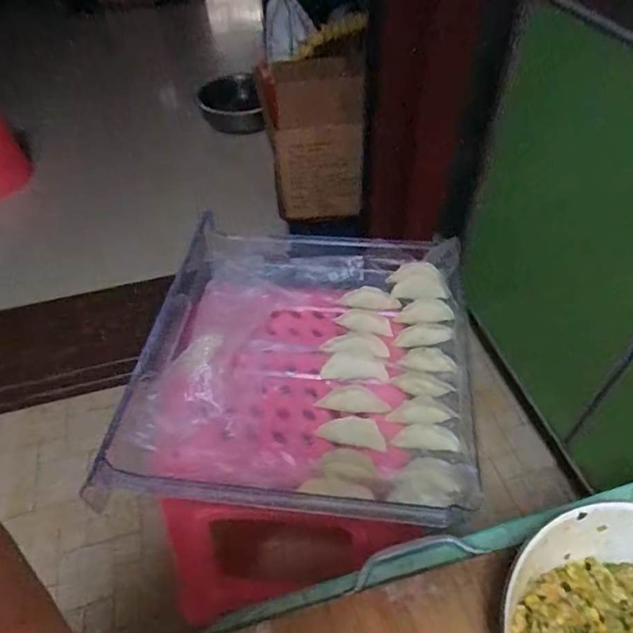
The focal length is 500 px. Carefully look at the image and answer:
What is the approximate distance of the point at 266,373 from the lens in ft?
1.997

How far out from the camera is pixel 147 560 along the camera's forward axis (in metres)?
0.923

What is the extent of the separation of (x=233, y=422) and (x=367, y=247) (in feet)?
0.996

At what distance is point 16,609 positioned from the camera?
0.275 meters

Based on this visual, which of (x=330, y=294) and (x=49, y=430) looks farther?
(x=49, y=430)

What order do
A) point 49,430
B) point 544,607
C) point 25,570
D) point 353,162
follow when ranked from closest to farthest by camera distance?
point 25,570 → point 544,607 → point 49,430 → point 353,162

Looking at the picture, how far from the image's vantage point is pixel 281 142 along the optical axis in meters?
1.154

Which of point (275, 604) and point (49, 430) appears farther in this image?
point (49, 430)

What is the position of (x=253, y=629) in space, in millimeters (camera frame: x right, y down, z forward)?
(-49, 242, 383)

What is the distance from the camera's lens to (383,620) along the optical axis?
1.250 feet

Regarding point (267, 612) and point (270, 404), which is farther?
point (270, 404)

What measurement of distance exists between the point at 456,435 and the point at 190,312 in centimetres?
34.4

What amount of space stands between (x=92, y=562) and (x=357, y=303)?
736mm

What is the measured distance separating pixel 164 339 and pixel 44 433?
2.295 ft

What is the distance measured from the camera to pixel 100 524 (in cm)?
95.7

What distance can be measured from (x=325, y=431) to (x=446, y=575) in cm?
19.0

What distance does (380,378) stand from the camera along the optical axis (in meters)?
0.592

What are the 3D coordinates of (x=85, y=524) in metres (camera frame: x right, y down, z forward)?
(-0.446, 0.402, 0.956)

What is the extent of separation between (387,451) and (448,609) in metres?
0.173

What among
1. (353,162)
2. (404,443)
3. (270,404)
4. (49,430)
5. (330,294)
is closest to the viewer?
(404,443)

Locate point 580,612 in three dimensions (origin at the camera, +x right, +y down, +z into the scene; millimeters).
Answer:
(185, 208, 348)

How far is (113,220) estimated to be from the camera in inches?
24.48

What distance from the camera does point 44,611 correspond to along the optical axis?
28.5 cm
